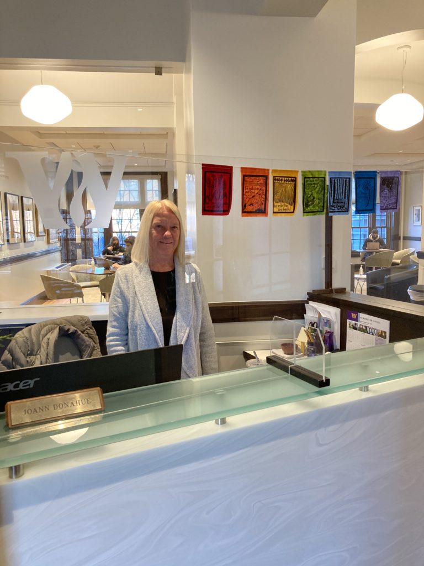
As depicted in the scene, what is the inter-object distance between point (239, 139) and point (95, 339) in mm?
1495

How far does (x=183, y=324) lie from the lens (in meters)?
1.87

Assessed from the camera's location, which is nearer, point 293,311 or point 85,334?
point 85,334

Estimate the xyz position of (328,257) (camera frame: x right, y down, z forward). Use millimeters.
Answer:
(750, -166, 2859)

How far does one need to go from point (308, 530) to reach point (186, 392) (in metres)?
0.43

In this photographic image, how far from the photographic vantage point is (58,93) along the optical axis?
13.3ft

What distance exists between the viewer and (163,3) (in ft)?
9.85

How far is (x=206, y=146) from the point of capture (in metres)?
2.66

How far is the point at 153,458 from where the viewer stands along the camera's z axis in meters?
0.87

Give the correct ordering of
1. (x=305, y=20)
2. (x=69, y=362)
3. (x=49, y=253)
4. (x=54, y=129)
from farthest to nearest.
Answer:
(x=54, y=129)
(x=305, y=20)
(x=49, y=253)
(x=69, y=362)

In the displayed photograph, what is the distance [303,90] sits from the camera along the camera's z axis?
109 inches

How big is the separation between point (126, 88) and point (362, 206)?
3.60 meters

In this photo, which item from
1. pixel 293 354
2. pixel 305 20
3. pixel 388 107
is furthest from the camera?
pixel 388 107

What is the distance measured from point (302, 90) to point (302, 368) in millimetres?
2171

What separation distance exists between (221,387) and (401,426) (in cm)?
52

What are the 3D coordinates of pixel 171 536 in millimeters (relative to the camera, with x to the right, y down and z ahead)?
(-81, 506, 883)

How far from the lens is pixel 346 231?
9.53 ft

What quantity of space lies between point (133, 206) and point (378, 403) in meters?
1.49

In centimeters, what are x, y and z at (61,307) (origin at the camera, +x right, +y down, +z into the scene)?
(-92, 15, 270)

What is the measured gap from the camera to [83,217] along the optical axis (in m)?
2.22

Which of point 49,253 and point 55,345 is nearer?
point 55,345

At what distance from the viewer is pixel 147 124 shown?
5.66m

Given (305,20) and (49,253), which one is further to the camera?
(305,20)
